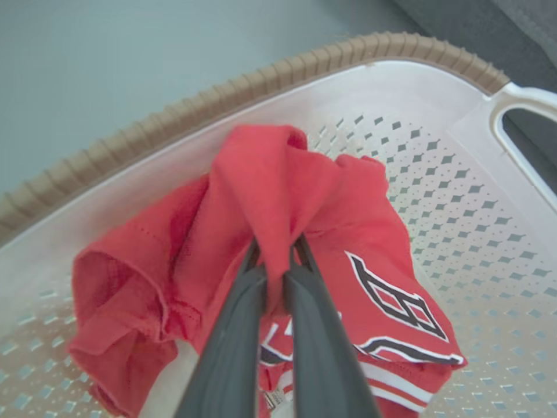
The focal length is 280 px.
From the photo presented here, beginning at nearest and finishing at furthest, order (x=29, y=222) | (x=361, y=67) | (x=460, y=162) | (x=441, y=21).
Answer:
(x=29, y=222) < (x=361, y=67) < (x=460, y=162) < (x=441, y=21)

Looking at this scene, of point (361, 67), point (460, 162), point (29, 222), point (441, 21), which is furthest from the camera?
point (441, 21)

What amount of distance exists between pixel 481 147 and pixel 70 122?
1.030 feet

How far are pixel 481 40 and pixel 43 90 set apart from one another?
0.39 metres

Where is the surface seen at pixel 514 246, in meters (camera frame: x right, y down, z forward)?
(0.143, 0.022, 0.165)

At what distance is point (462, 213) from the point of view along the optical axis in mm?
183

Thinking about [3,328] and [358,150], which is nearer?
[3,328]

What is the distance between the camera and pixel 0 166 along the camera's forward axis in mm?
222

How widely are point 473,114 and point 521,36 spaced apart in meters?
0.14

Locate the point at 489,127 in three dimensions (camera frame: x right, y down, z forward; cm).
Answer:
(11.4, -4.4, 15.1)

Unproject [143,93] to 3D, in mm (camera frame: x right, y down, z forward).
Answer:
(-127, -109, 265)

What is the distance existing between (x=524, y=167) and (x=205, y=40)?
0.30 m

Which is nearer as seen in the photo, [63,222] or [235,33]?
[63,222]

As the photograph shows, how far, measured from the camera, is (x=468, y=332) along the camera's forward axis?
0.654ft

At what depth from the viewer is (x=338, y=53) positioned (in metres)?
0.13

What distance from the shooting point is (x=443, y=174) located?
181 millimetres

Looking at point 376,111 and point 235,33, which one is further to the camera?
point 235,33

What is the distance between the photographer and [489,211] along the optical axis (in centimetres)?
17.0

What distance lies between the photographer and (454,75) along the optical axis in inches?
5.73

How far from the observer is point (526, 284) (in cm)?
16.5

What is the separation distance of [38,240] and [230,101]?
9.3cm

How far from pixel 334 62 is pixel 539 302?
18.2 cm

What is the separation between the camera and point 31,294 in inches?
4.59
